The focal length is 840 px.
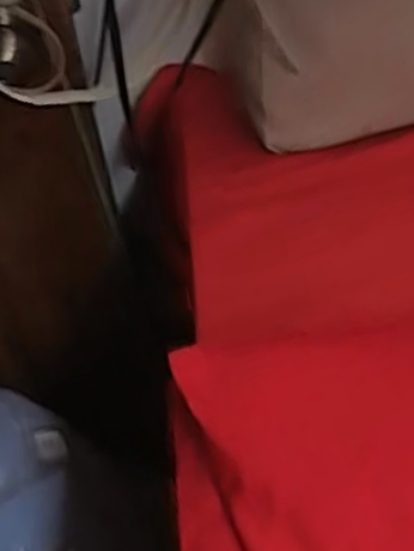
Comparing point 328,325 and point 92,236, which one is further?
point 92,236

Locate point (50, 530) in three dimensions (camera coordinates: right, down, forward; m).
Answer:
(-0.159, 0.260, 0.884)

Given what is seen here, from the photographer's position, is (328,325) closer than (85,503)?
Yes

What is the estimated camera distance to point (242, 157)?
0.79 metres

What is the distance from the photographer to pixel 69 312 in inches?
38.73

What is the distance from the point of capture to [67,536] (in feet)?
2.91

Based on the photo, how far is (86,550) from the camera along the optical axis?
0.89 metres

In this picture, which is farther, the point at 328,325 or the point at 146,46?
the point at 146,46

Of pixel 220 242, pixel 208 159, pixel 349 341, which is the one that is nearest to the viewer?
pixel 349 341

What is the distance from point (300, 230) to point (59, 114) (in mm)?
270

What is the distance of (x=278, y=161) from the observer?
0.78 meters

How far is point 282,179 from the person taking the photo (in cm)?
76.6

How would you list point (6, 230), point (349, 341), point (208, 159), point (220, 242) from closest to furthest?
point (349, 341)
point (220, 242)
point (208, 159)
point (6, 230)

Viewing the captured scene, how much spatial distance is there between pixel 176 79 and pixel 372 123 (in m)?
0.22

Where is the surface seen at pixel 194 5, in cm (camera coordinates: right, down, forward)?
(-1.2, -26.3, 81.4)

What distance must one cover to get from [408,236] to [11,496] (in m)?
0.49

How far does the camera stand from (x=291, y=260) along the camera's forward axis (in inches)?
27.25

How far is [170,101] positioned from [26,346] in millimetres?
341

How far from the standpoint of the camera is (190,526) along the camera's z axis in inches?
21.32

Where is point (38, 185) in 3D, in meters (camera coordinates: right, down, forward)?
(-0.173, -0.093, 0.874)

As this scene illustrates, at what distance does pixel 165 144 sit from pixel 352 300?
0.32 metres

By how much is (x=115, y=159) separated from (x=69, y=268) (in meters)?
0.13

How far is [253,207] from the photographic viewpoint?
2.463ft
